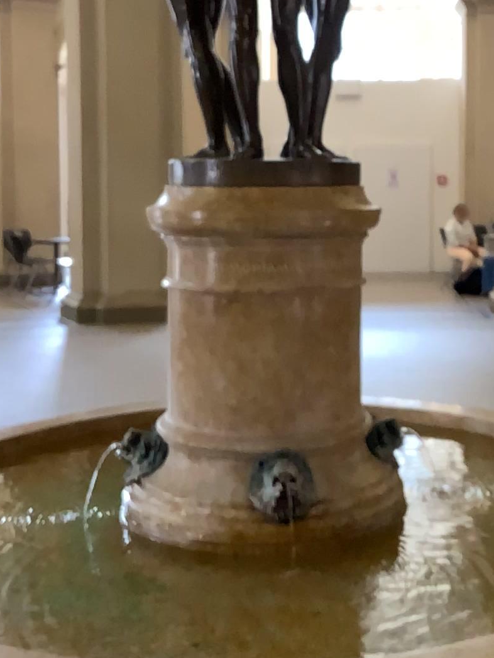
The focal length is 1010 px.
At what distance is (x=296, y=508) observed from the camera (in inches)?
84.2

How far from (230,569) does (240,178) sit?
0.83 m

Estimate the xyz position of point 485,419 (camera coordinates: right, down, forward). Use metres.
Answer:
(0.71, 0.27, 3.01)

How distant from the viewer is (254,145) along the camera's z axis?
87.3 inches

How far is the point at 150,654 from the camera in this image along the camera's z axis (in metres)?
1.95

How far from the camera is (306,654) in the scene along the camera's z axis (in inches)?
80.2

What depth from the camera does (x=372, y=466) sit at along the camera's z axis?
2309 millimetres

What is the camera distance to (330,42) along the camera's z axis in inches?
89.7

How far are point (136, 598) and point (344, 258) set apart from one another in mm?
823

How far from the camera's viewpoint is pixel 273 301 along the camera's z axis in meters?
2.14

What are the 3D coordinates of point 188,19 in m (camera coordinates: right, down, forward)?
(-0.14, -0.71, 2.28)

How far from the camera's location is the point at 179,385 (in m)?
2.24

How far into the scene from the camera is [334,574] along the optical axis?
224cm

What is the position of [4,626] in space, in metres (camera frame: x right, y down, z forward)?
(-0.42, 0.52, 1.89)

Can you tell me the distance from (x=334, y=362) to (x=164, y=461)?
1.43 ft
